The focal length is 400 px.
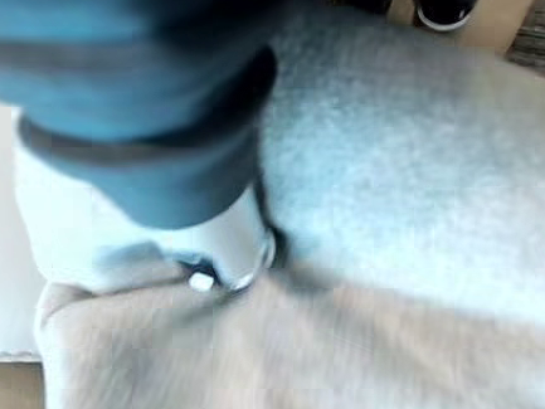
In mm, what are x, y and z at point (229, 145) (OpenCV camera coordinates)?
(-9, -12, 80)

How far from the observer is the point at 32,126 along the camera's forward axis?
0.250 ft

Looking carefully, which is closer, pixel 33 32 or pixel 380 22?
pixel 33 32

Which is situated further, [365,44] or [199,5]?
[365,44]

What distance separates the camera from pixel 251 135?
0.08m

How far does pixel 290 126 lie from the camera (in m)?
0.09

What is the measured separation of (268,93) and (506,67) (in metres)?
0.06

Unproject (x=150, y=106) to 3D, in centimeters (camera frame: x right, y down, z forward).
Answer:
(-2.1, -1.7, 6.7)

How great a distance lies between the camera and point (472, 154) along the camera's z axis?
91 millimetres

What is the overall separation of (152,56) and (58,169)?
0.114ft

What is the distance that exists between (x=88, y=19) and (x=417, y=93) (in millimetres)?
68

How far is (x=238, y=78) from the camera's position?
74mm

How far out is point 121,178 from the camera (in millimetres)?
79

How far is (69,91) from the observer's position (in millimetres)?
64

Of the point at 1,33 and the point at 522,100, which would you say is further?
the point at 522,100

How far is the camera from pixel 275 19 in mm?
73

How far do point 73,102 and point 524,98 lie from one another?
95mm
